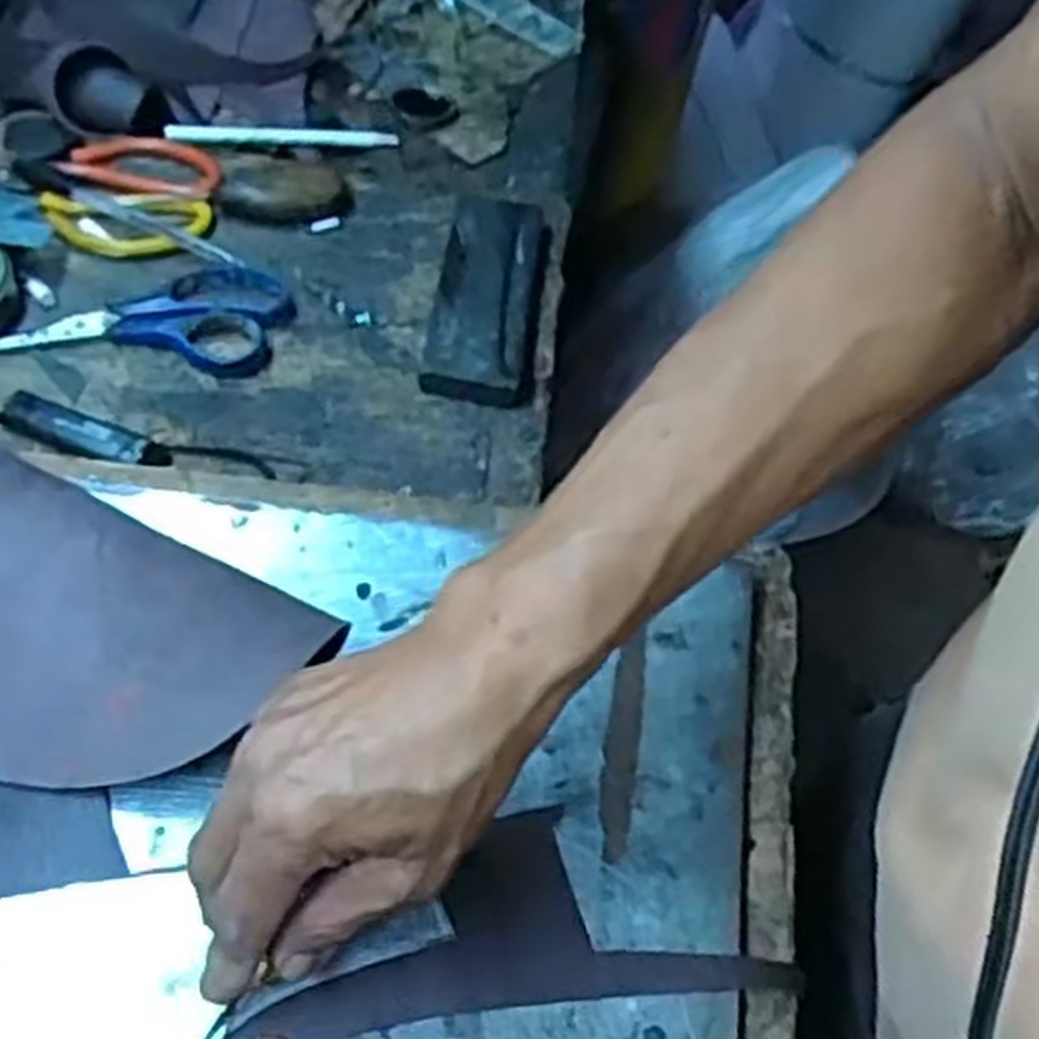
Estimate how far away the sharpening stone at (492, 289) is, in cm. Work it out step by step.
Endpoints: (508, 200), (473, 404)
Actual span ~ 11.3 cm
Apparent span = sqrt((508 - 473)**2 + (404 - 200)**2) = 207 px
Focal length ~ 1160 px
Distance from the camera = focal length * actual span / apparent span = 1160 * 11.3 / 207 = 63.3 cm
